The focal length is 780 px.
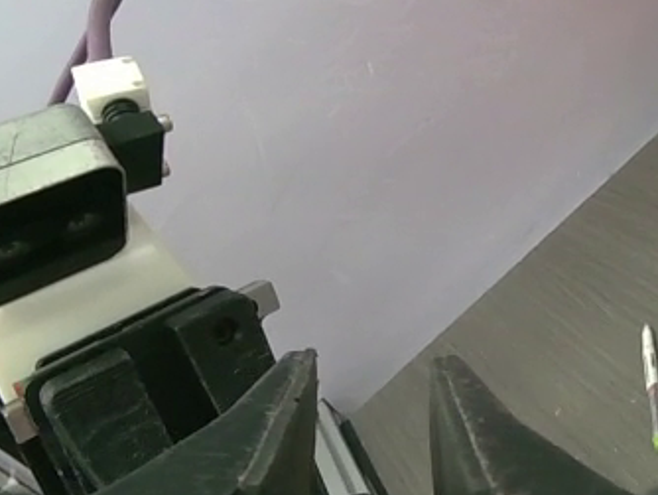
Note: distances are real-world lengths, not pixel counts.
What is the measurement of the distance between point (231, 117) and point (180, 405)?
0.610 m

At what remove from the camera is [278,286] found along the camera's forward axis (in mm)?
857

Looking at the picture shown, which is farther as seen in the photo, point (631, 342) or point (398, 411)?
point (398, 411)

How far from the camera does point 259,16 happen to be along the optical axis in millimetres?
766

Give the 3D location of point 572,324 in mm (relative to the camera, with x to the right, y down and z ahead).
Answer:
(230, 73, 716)

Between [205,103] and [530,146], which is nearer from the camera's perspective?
[205,103]

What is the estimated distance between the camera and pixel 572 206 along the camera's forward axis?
2.965 ft

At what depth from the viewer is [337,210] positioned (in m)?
0.846

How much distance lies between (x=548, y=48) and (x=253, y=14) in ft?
1.058

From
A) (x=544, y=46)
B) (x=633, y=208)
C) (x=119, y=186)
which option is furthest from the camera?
(x=544, y=46)

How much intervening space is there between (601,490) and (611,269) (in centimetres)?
69.8

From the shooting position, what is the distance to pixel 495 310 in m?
0.812

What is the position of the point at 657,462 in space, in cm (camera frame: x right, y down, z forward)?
(24.0, 15.7, 54.5)

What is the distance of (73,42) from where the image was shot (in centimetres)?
73.5

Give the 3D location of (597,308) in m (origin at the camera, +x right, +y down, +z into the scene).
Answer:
(0.251, 0.057, 0.705)

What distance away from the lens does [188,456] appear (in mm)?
92

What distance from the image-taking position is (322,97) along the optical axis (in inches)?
31.70

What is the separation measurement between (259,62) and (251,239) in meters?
0.184

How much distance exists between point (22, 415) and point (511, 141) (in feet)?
2.422

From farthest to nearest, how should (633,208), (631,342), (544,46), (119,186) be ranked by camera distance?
1. (544,46)
2. (633,208)
3. (631,342)
4. (119,186)

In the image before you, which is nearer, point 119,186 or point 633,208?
point 119,186

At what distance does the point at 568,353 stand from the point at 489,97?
1.000 ft

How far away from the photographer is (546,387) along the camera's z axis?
2.224 feet
